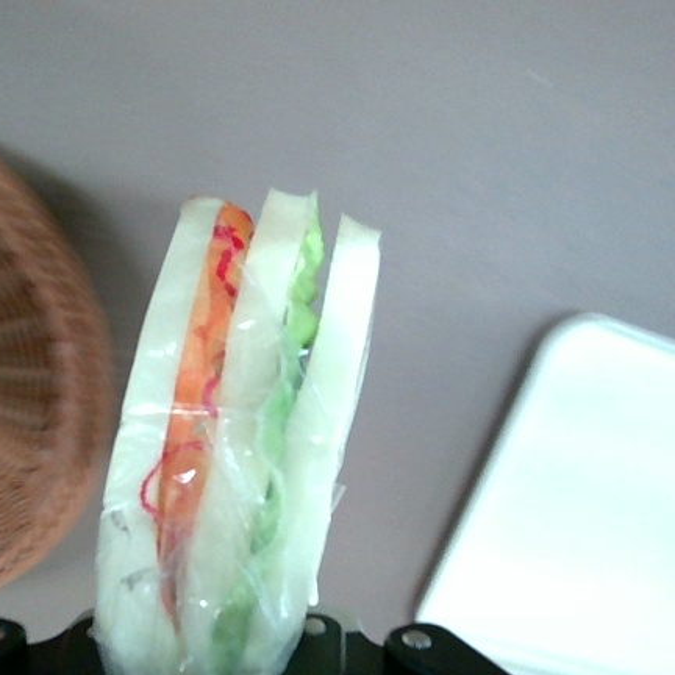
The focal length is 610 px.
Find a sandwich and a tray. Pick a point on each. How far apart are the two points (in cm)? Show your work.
Sandwich: at (238, 467), depth ≈ 10.0 cm
Tray: at (619, 516), depth ≈ 42.4 cm
Offset across the image ≈ 25.9 cm
Depth offset = 42.4 − 10.0 = 32.4 cm
Straight-line distance = √(offset across the image² + depth offset²) = √(25.9² + 32.4²) = 41.5 cm
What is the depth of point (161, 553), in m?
0.10
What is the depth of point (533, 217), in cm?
36.4
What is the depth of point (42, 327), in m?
0.35
